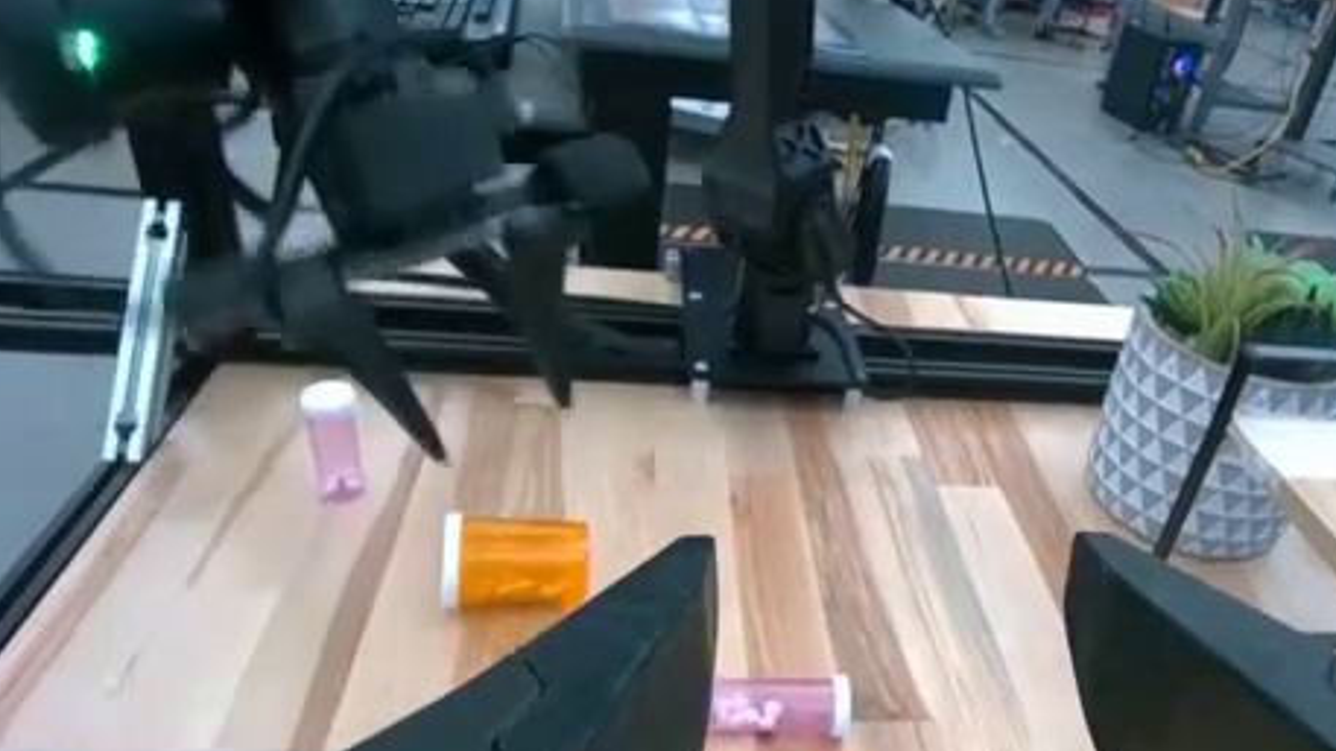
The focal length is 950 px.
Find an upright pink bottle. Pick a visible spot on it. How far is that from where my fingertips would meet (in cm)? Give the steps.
Where the fingertips would meet: pixel (906, 571), depth ~ 10.9 cm
Upright pink bottle: pixel (331, 439), depth ~ 50.1 cm
Ahead = object depth - fingertip depth = 50.1 - 10.9 = 39.2 cm
Right of the fingertips ~ -26.6 cm
Down from the fingertips ~ -0.2 cm
Straight-line distance = sqrt(ahead**2 + right**2 + down**2) = sqrt(39.2**2 + (-26.6)**2 + (-0.2)**2) = 47.4 cm
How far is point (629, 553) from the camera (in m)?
0.52
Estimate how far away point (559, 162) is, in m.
0.39
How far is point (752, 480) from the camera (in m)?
0.59
